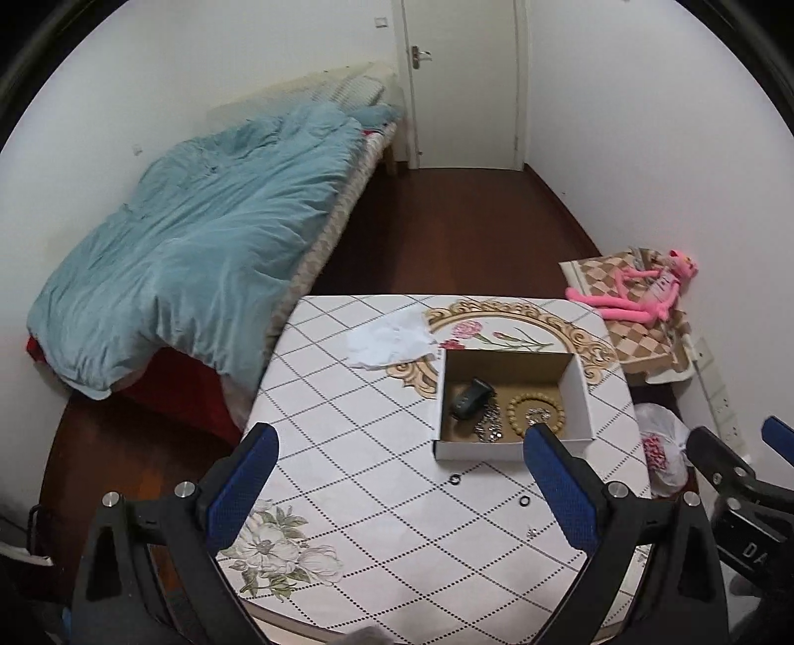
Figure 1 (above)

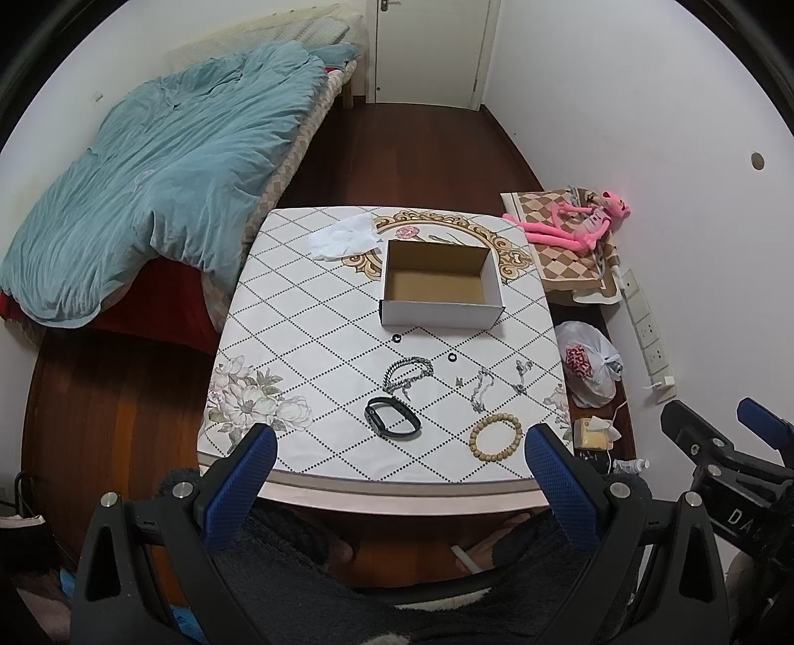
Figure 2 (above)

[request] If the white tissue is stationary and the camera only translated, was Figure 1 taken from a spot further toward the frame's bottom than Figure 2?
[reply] No
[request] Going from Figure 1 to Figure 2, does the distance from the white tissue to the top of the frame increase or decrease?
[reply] Decrease
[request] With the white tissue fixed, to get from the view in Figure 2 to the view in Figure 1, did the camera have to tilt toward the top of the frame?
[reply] Yes
